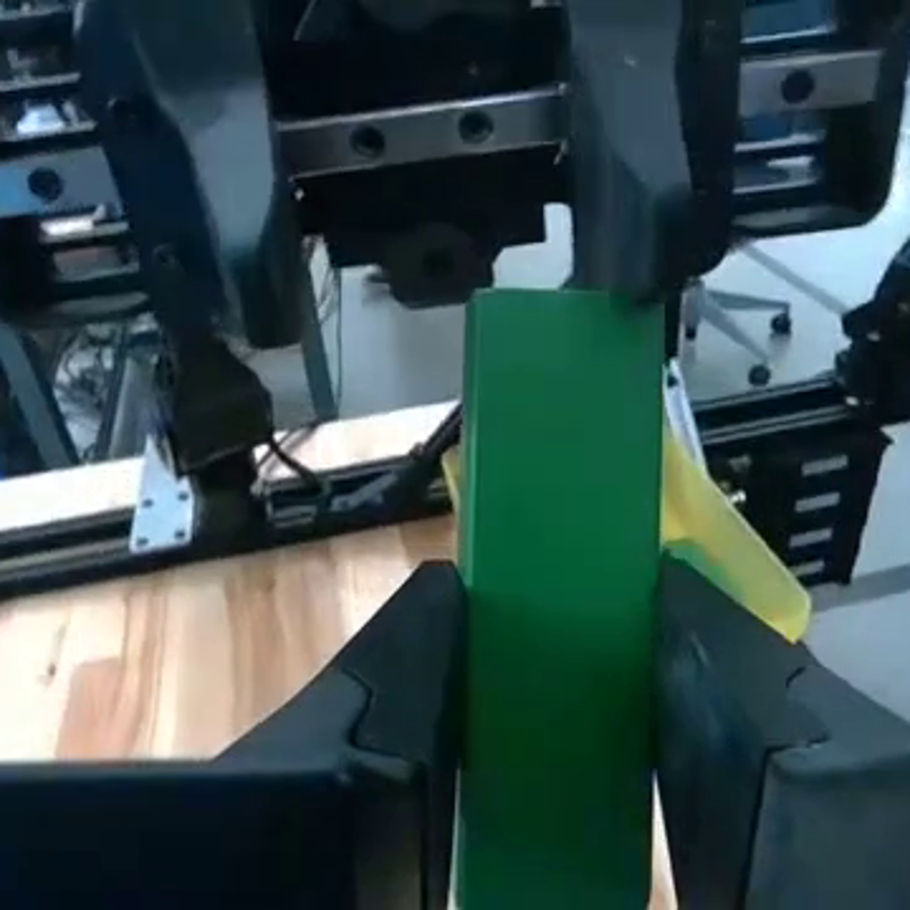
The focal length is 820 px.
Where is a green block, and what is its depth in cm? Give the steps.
Position in the image: (567, 345)
Opposite edges: (472, 599), (651, 603)
Apparent size = sqrt((651 - 472)^2 + (603 - 599)^2) = 179 px
Physical size: about 2.1 cm
Distance from the camera = focal length * physical size / apparent size = 820 * 2.1 / 179 = 9.6 cm
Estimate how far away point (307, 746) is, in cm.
6.1
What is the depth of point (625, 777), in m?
0.092
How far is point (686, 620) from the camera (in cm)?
8.6
